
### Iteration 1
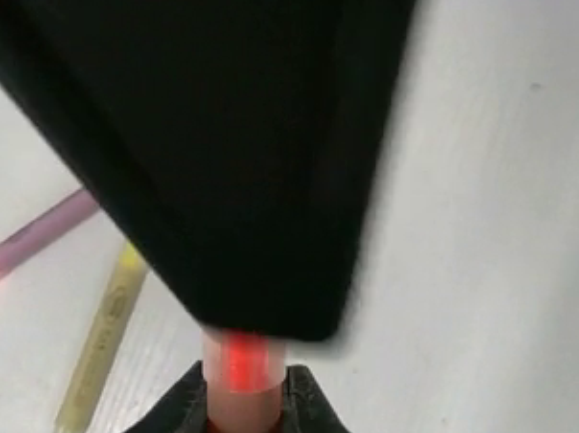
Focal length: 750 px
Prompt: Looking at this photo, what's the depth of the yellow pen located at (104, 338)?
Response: 33.0 cm

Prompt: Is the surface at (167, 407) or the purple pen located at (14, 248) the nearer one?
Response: The surface at (167, 407)

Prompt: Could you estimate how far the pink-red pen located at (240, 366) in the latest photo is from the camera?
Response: 10.3 cm

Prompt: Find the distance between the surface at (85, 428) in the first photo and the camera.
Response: 32.0 cm


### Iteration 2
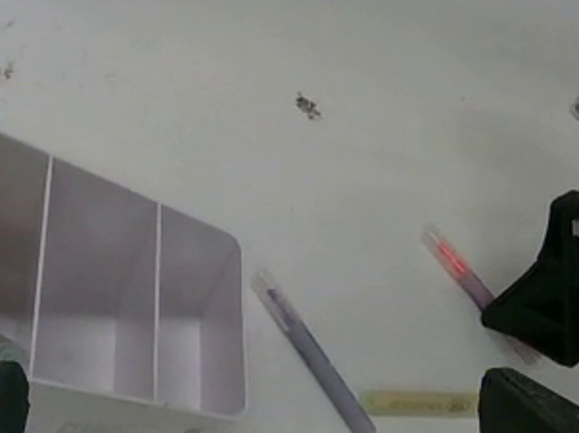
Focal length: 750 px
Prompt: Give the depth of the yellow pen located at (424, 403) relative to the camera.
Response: 43.9 cm

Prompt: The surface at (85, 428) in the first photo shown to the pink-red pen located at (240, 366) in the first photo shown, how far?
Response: 24.4 cm

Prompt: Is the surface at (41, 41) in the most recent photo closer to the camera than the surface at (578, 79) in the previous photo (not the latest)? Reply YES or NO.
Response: NO

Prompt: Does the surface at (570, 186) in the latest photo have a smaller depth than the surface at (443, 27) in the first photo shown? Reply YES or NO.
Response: NO

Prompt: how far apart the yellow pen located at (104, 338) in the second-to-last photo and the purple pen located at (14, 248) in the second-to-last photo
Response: 6.3 cm

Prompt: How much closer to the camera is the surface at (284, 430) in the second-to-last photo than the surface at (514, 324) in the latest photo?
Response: 36.0 cm

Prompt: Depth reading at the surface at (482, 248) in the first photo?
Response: 32.1 cm

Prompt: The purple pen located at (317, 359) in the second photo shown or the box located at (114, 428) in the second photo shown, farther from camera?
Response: The purple pen

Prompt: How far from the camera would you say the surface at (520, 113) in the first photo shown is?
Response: 33.5 cm

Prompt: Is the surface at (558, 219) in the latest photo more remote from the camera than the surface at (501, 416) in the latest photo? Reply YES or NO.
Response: YES

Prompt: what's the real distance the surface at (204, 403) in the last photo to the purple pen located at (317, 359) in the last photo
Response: 7.5 cm

